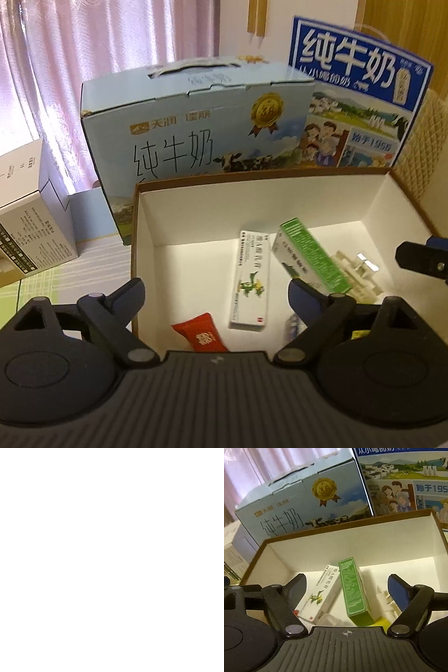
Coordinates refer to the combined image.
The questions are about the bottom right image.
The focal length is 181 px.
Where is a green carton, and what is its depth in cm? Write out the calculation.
Pixel: (354, 591)
Edges: (343, 596), (364, 590)
Span in the image = sqrt((364 - 343)^2 + (596 - 590)^2) = 22 px
True span: about 3.3 cm
Depth = focal length * true span / span in the image = 181 * 3.3 / 22 = 27.1 cm
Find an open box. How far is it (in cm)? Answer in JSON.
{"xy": [441, 537], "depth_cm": 22.4}
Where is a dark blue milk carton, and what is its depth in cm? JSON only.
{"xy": [406, 464], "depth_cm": 31.4}
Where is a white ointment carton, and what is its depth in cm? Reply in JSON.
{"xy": [318, 596], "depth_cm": 32.0}
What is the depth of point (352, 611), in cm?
24.5
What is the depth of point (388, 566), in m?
0.35
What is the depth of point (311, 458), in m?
1.23
